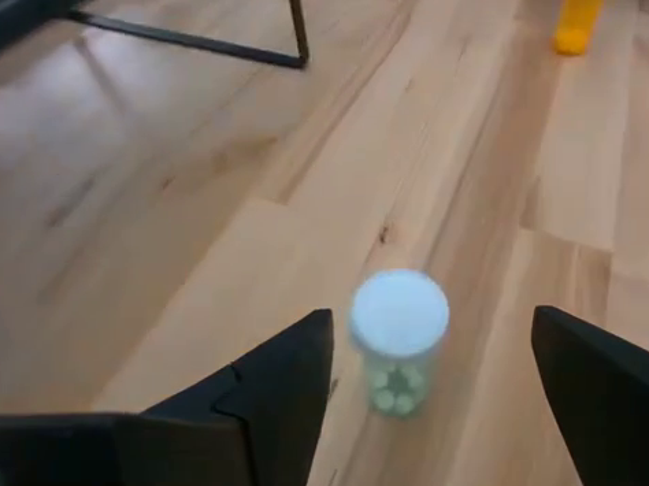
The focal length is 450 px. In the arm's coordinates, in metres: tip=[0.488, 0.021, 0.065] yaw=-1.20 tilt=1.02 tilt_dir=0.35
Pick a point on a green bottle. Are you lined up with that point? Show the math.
Green bottle: pixel (400, 344)
Spot straight below the gripper: (430, 340)
Offset right in the image ≈ -0.007 m
Offset up in the image ≈ -0.001 m
Image right, in the arm's axes = (cos(yaw), sin(yaw)) = (cos(-1.20), sin(-1.20)) = (0.362, -0.932)
Image up, in the arm's axes = (-sin(yaw), cos(yaw)) = (0.932, 0.362)
Move = offset right · image right + offset up · image up = -0.007 · (0.362, -0.932) + (-0.001) · (0.932, 0.362) = (-0.003, 0.006) m
New position = tip + move = (0.488, 0.021) + (-0.003, 0.006) = (0.485, 0.027) m
Length of the move = √((-0.003)² + 0.006²) = 0.007 m
Lined up (within 0.02 m)? 0.007 < 0.02, so yes
